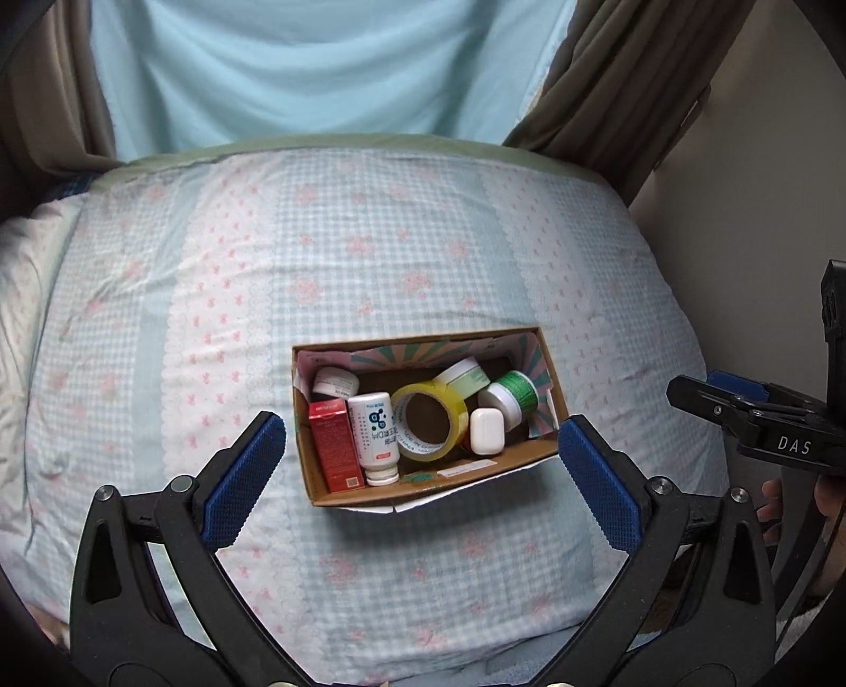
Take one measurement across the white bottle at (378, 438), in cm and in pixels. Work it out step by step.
Physical span ≈ 4.8 cm
Edges: (354, 443), (397, 435)
Span in pixels = √((397 - 354)² + (443 - 435)²) = 44 px
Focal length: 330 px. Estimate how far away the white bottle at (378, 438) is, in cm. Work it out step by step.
Distance = focal length · physical span / span in pixels = 330 · 4.8 / 44 = 36.0 cm
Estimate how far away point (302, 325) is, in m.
0.45
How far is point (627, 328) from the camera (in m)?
0.58
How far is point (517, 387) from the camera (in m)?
0.41
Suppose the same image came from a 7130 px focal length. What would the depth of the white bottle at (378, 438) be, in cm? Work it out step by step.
Distance = focal length · physical span / span in pixels = 7130 · 4.8 / 44 = 777.8 cm
